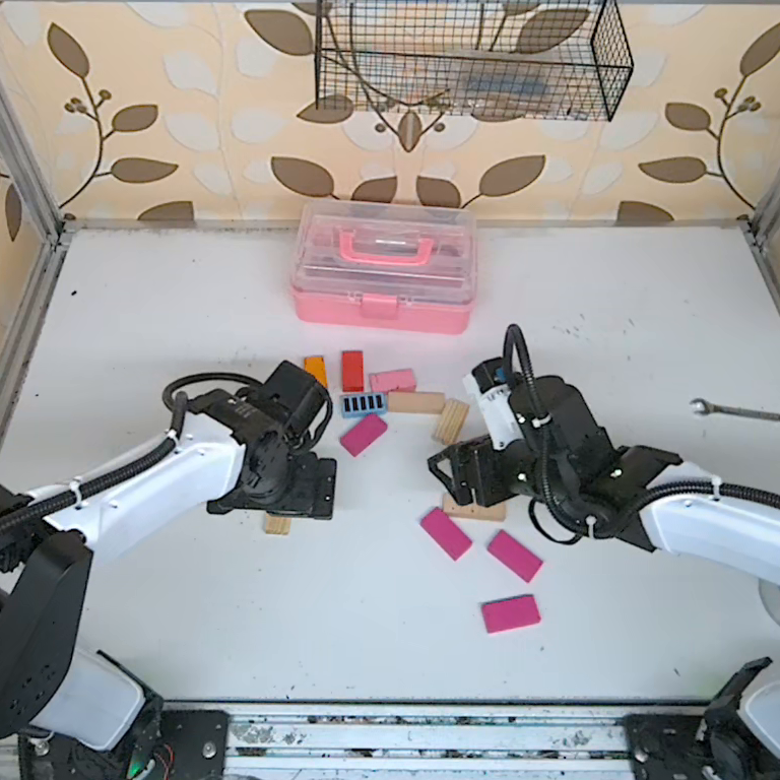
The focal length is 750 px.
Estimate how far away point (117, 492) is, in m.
0.510
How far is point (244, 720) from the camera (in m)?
0.783
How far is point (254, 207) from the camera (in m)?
1.241
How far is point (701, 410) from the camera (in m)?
1.008
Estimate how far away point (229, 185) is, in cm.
120.5
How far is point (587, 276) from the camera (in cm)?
116.4
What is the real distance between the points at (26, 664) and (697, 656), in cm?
70.1
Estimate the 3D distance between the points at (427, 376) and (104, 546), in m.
0.611
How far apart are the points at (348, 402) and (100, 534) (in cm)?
55.2
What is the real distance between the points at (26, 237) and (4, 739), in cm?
91.3
